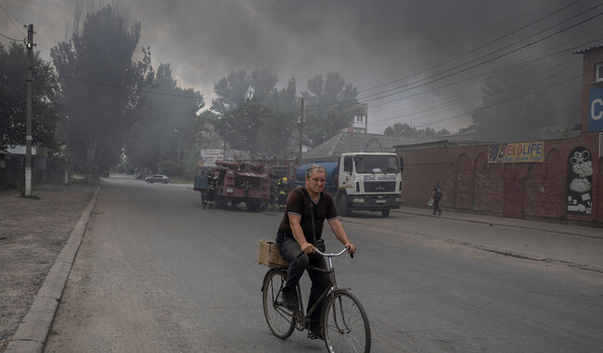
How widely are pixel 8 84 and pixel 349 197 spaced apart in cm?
2498

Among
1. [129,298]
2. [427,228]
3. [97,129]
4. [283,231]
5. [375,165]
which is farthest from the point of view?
[97,129]

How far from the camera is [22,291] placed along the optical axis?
6176mm

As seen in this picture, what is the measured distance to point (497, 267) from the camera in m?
9.55

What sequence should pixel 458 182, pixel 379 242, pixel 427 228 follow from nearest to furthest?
1. pixel 379 242
2. pixel 427 228
3. pixel 458 182

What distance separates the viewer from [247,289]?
6941 mm

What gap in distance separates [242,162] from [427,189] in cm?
1162

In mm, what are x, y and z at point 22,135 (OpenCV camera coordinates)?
(-18205, -2696, 32094)

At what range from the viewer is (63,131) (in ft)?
155

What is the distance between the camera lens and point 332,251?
10859mm

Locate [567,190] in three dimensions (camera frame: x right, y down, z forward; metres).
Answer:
(10.71, 0.58, 19.80)

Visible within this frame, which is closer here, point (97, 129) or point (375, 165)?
point (375, 165)

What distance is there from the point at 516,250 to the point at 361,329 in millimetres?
9373

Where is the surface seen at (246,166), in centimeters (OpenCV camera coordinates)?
(-265, -47, 2361)

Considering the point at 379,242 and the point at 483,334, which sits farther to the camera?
the point at 379,242

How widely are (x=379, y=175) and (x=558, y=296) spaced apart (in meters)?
14.4

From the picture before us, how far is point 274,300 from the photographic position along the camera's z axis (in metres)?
5.06

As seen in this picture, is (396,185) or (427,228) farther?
(396,185)

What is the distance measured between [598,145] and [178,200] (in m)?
21.4

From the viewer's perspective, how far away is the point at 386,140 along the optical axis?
5159 centimetres

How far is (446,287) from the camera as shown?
7.38 metres

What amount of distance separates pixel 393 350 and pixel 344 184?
17215mm

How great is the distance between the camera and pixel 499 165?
23594 millimetres
